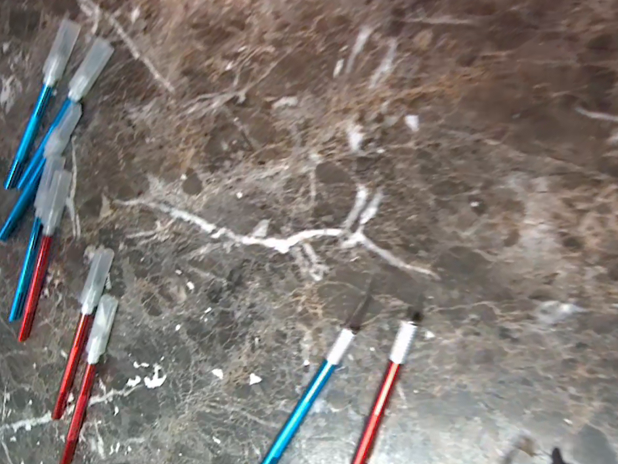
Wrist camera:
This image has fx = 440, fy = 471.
i need the depth for the point at 459,179
No need to be exact. roughly 20 cm
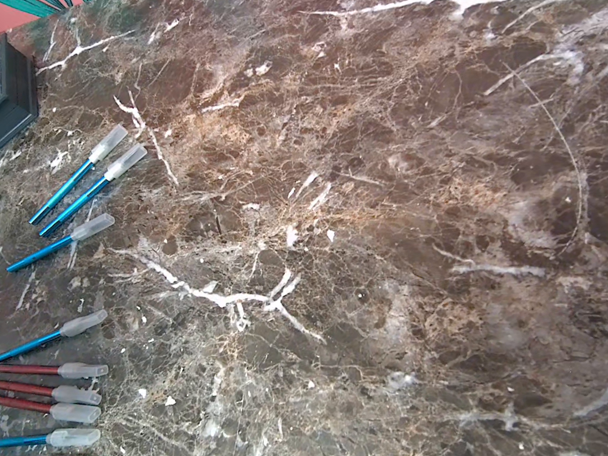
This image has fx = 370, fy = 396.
i need the depth for the point at 89,449
No need to be exact. roughly 28 cm
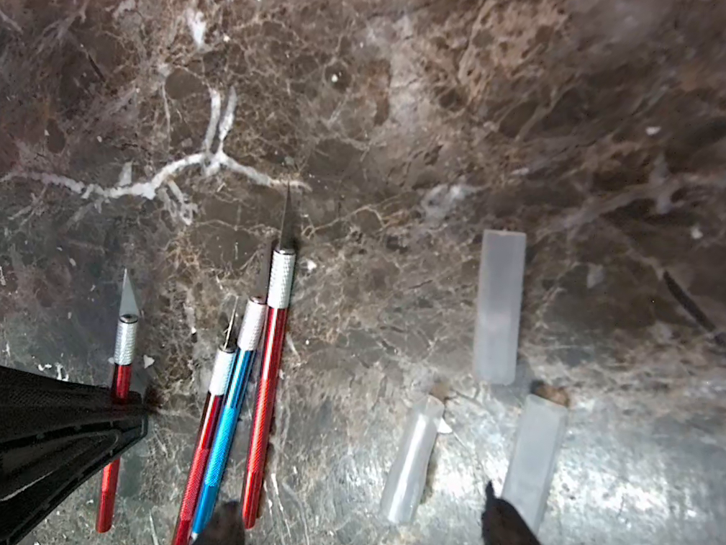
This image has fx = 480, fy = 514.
i need the depth for the point at 176,382
No need to be exact. roughly 23 cm
